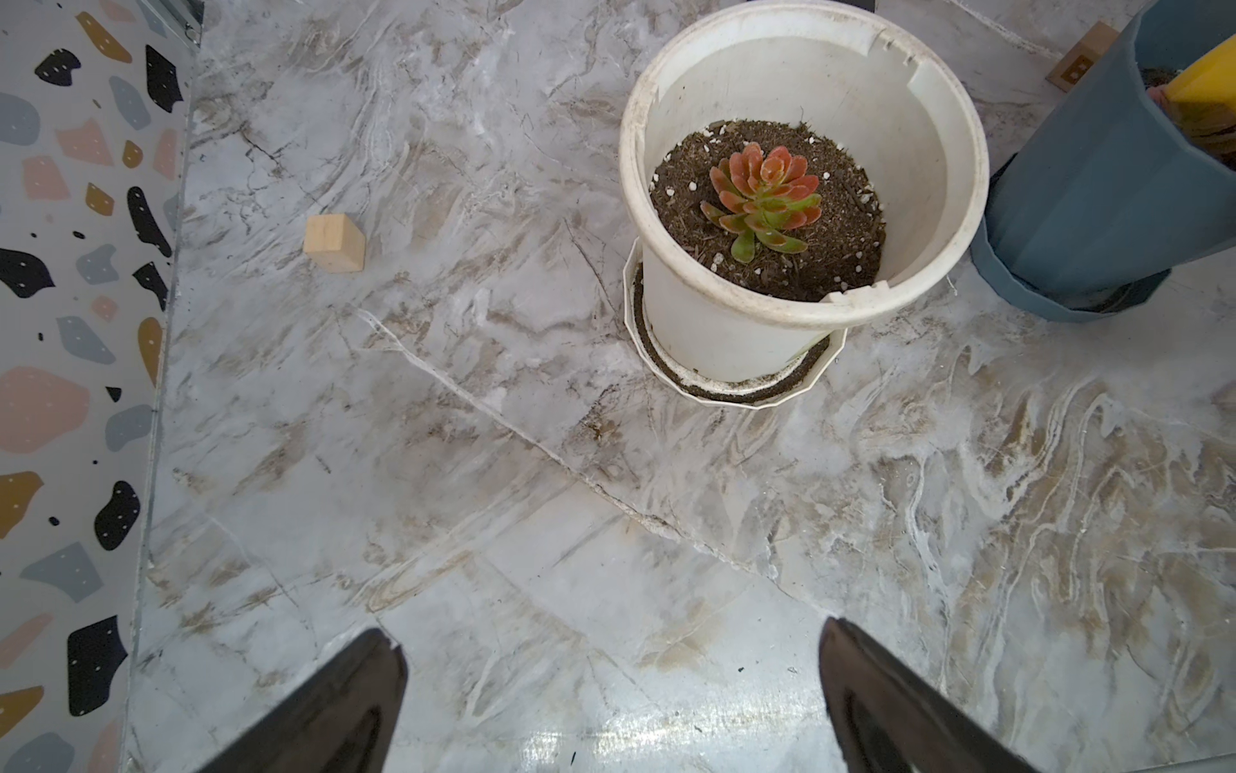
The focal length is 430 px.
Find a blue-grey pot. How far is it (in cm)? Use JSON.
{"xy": [1097, 200], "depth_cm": 25.0}
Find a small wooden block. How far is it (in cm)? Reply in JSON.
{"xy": [334, 242], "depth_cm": 32.4}
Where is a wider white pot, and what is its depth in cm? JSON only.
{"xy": [631, 200], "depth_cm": 19.7}
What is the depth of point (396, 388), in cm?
32.6
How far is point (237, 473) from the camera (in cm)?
31.4
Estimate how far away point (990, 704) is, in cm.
26.8
